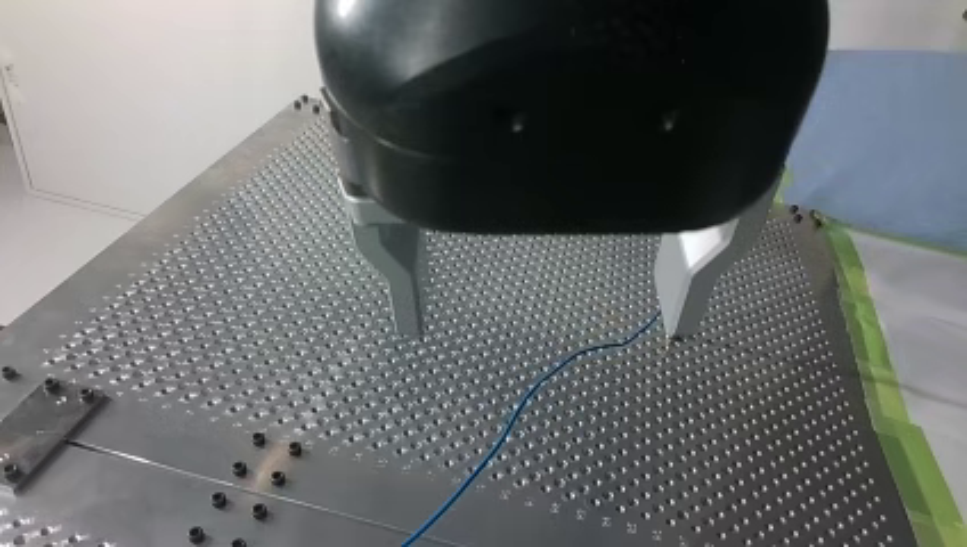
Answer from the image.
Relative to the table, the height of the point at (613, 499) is 0.0 inches.
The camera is 17.1 inches above the table.
